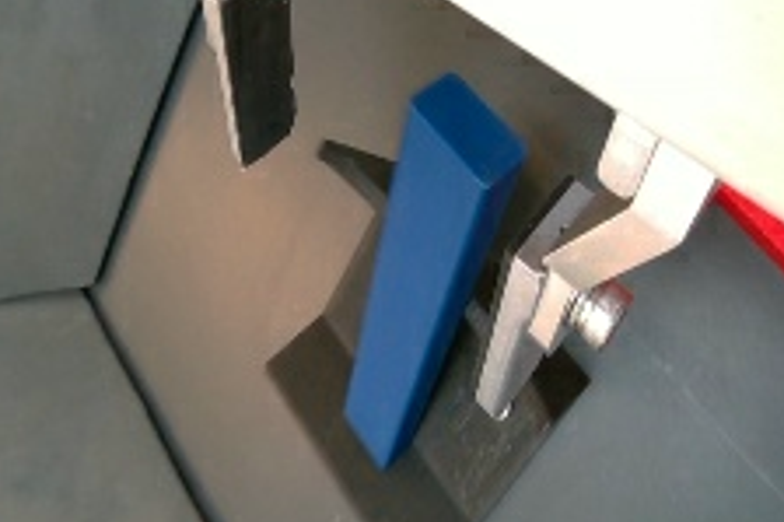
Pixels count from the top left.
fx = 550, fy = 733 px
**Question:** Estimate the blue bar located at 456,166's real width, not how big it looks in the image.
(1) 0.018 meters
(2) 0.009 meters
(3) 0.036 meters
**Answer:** (3) 0.036 meters

